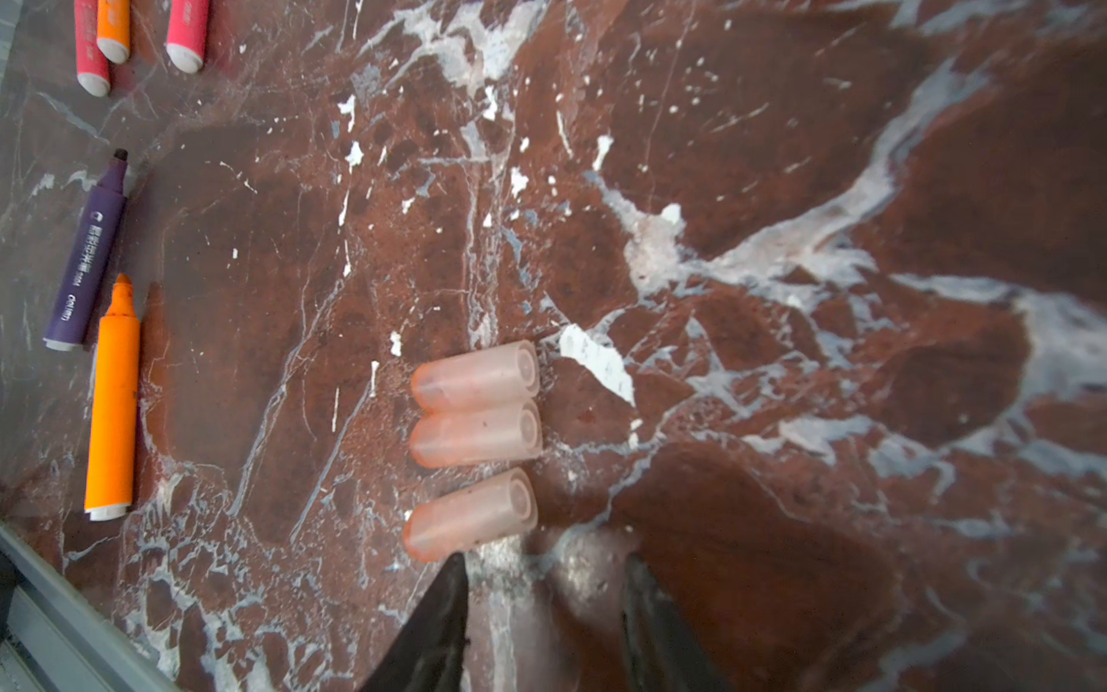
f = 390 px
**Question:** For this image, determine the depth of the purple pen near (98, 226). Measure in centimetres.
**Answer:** 24.2 centimetres.

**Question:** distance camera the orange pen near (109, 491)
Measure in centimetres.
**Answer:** The camera is 19.1 centimetres from the orange pen near (109, 491).

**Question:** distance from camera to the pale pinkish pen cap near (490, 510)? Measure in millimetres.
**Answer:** 102 millimetres from the camera.

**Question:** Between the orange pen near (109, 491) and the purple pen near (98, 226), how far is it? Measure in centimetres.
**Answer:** Approximately 16.0 centimetres.

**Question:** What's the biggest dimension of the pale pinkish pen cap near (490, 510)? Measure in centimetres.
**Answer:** I'd put the pale pinkish pen cap near (490, 510) at 3.9 centimetres.

